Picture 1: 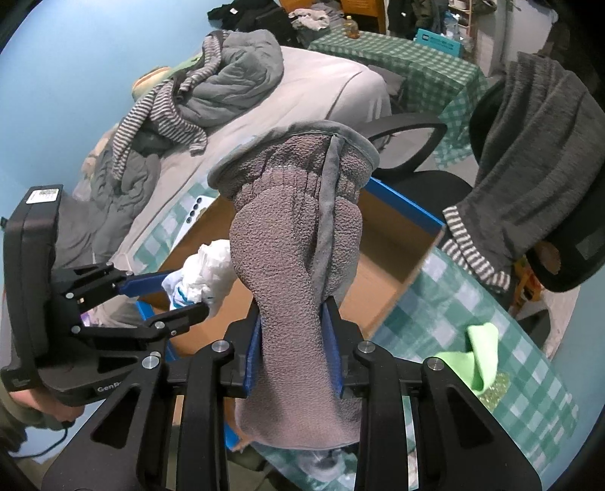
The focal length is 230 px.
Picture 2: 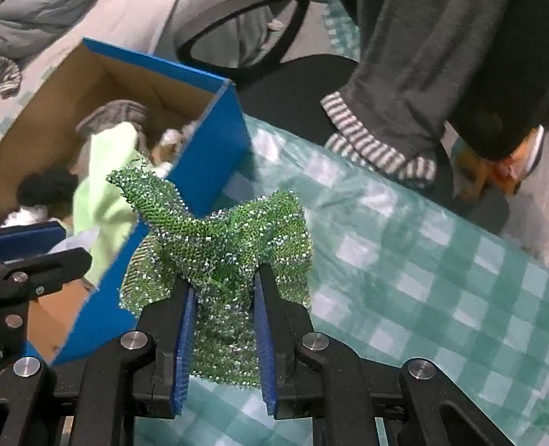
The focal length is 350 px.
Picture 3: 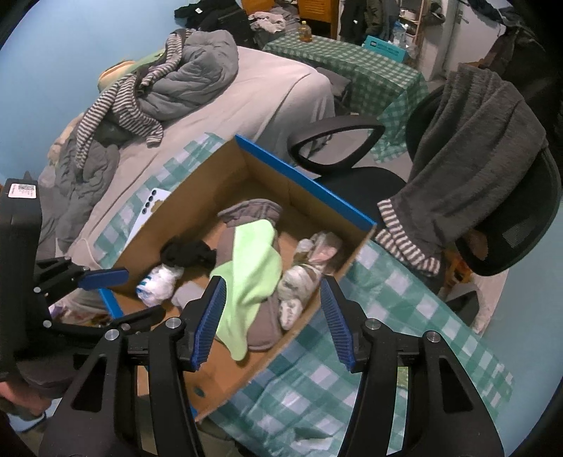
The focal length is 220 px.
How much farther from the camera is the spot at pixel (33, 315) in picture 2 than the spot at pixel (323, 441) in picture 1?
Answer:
22.6cm.
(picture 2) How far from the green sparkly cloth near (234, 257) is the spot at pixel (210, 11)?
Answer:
61.4cm.
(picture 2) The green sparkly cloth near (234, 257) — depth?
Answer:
11.7cm.
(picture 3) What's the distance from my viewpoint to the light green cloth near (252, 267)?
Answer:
26.4cm.
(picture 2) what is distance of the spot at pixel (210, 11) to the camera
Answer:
56.6cm.
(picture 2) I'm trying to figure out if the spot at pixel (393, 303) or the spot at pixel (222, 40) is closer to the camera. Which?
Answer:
The spot at pixel (393, 303).
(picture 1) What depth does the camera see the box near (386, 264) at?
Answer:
29.0cm.
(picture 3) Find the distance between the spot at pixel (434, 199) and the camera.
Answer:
45.0cm.
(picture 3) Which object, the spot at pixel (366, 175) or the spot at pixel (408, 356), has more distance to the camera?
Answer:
The spot at pixel (366, 175).
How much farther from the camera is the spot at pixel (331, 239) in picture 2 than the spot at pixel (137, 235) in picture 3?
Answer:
9.3cm.
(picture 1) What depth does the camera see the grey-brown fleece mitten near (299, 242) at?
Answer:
11.0cm.
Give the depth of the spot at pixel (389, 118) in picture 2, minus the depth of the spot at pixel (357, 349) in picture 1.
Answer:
52.8cm.
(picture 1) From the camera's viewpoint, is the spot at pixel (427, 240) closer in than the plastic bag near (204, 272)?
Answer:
No.
